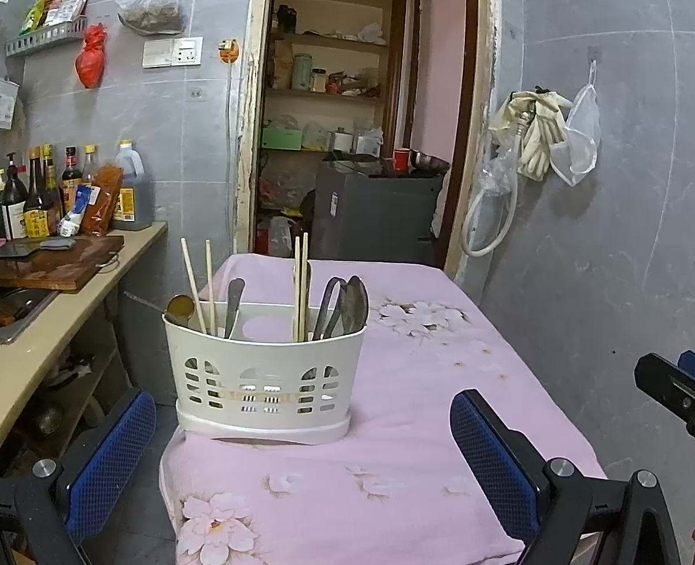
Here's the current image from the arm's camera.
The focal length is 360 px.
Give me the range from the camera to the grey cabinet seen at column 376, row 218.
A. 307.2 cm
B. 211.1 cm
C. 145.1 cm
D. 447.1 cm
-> C
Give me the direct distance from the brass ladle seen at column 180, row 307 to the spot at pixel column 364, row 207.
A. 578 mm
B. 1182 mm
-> B
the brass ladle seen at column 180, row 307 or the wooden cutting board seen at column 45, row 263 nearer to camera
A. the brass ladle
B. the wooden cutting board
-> A
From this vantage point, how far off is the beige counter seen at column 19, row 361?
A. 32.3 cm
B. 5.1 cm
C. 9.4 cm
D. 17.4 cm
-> A
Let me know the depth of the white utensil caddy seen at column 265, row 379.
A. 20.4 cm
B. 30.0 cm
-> B
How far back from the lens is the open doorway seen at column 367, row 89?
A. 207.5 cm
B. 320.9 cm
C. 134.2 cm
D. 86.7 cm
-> A
